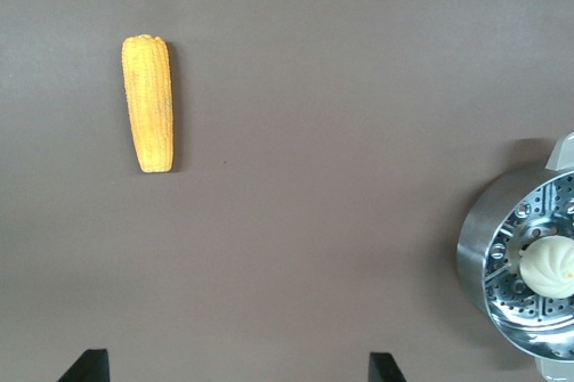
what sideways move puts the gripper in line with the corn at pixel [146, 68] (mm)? From here, 124 mm left.
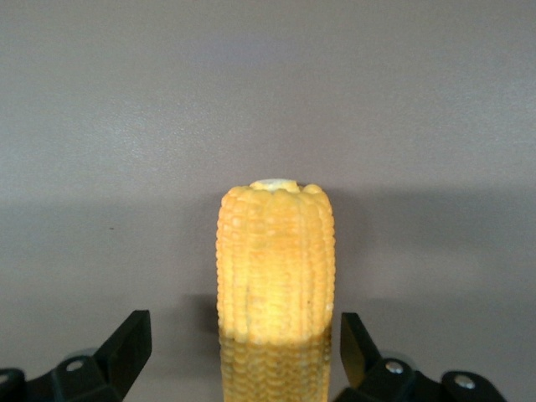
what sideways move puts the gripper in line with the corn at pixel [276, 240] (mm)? From here, 13 mm right.
